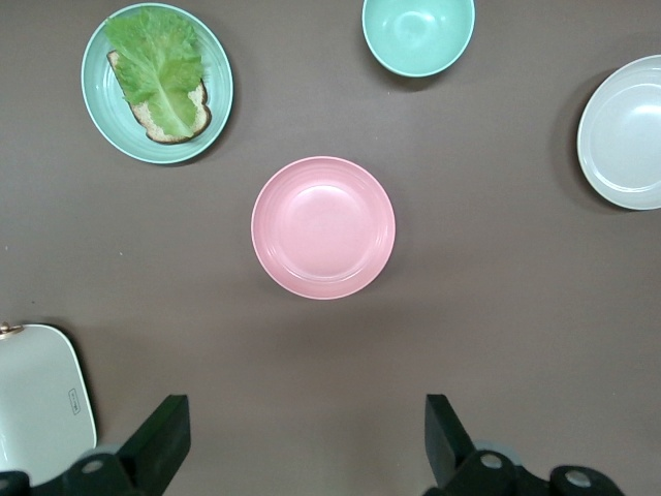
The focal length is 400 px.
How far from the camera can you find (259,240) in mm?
559

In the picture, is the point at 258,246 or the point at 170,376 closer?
the point at 258,246

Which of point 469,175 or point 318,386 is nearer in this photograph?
point 469,175

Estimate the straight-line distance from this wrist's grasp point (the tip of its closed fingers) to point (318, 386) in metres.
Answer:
0.473

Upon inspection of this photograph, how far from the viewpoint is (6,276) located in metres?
0.595

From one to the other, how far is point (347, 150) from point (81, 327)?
0.482 metres

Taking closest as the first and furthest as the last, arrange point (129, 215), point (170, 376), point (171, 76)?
point (171, 76)
point (129, 215)
point (170, 376)

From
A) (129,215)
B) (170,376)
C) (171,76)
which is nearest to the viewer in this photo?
(171,76)

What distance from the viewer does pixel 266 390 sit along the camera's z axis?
61.7 cm

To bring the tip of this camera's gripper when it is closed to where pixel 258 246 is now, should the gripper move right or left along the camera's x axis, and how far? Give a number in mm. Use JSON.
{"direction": "left", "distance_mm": 94}

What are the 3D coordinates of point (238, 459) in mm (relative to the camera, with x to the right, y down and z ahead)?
(-154, 333, 639)

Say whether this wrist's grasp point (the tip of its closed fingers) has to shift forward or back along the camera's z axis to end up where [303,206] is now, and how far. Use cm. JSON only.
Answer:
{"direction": "forward", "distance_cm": 40.1}

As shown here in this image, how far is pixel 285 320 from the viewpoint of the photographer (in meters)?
0.598

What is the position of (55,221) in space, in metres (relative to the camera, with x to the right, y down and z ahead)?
(-0.407, -0.045, 0.580)

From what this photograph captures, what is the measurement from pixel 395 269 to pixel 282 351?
0.690ft

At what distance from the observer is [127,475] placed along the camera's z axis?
104mm

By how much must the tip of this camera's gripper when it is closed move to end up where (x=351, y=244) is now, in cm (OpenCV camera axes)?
(3.6, -7.4, 40.8)

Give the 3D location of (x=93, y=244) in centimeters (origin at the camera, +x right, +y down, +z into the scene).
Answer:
(-35.4, -1.2, 58.5)

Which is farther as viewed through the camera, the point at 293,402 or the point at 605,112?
the point at 293,402

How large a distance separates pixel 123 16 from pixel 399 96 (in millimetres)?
375

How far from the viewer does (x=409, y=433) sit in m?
0.623

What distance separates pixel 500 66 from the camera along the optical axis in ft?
1.743

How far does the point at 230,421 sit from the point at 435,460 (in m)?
0.566

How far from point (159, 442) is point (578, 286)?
613mm

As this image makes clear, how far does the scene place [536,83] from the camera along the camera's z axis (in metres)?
0.533

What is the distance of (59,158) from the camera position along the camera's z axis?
56.4 centimetres

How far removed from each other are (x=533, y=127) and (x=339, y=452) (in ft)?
1.842
